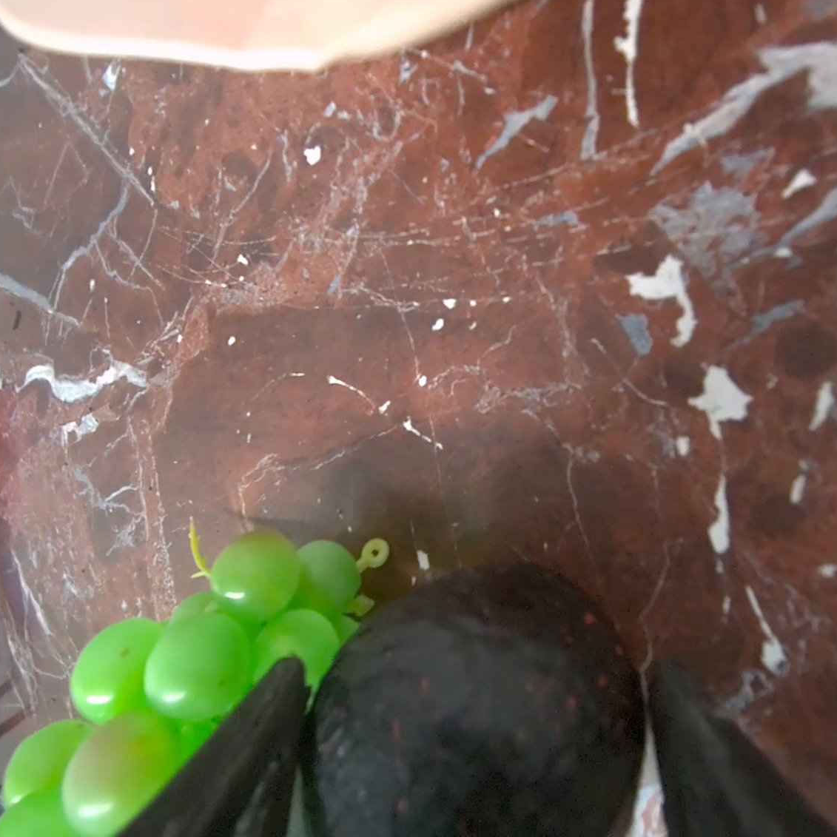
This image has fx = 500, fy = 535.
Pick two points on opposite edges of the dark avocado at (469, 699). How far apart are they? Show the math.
Actual size ≈ 5.8 cm
Edges: (316, 699), (643, 699)
Size in the image = 643 − 316 = 327 px
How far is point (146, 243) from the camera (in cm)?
19.5
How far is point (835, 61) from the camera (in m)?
0.086
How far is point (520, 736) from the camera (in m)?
0.077
